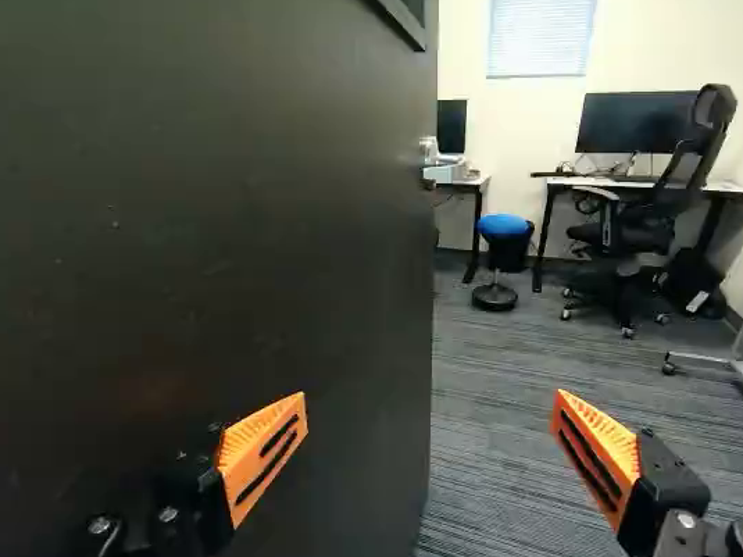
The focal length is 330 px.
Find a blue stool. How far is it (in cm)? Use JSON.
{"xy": [506, 231], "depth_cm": 193.5}
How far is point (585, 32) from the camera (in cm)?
218.5
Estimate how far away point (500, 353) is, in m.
1.797
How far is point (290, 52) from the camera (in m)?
0.200
